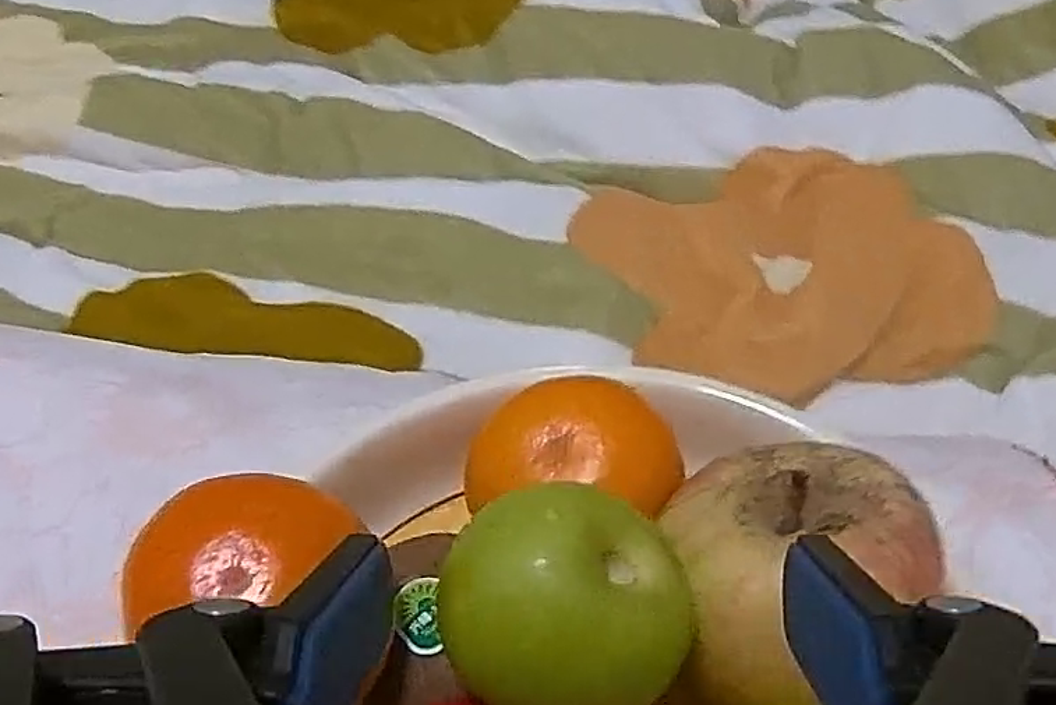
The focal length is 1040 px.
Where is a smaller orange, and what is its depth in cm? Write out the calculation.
Pixel: (569, 451)
Endpoints: (471, 443), (680, 447)
Size in pixels = √((680 − 471)² + (447 − 443)²) = 209 px
Physical size ≈ 5.6 cm
Distance = focal length × physical size / size in pixels = 1040 × 5.6 / 209 = 27.9 cm
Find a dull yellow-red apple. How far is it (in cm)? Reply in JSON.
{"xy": [741, 575], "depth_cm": 22.1}
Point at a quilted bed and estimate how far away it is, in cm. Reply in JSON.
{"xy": [424, 124], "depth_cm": 77.2}
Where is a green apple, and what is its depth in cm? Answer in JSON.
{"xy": [565, 610], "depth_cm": 19.7}
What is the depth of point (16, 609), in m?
0.278
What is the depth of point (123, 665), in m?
0.090
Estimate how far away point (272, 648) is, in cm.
9.8
